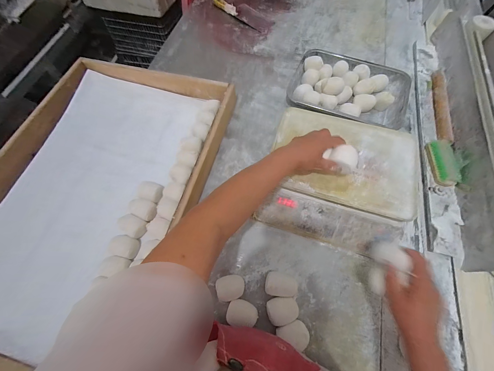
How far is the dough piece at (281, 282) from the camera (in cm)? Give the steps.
Endpoints: (264, 284), (297, 284)
Actual size ≈ 7.4 cm
Apparent size = 297 - 264 = 33 px
Focal length ≈ 210 px
Depth = focal length × actual size / apparent size = 210 × 7.4 / 33 = 47.1 cm
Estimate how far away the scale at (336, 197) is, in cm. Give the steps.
Endpoints: (272, 147), (417, 184)
Actual size ≈ 38.0 cm
Apparent size = √((417 - 272)² + (184 - 147)²) = 150 px
Depth = focal length × actual size / apparent size = 210 × 38.0 / 150 = 53.2 cm
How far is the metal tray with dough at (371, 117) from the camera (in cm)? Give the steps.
Endpoints: (293, 75), (409, 102)
Actual size ≈ 38.7 cm
Apparent size = √((409 - 293)² + (102 - 75)²) = 119 px
Depth = focal length × actual size / apparent size = 210 × 38.7 / 119 = 68.3 cm
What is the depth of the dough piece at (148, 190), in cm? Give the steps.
Endpoints: (138, 187), (162, 194)
Actual size ≈ 6.6 cm
Apparent size = √((162 - 138)² + (194 - 187)²) = 25 px
Depth = focal length × actual size / apparent size = 210 × 6.6 / 25 = 55.4 cm
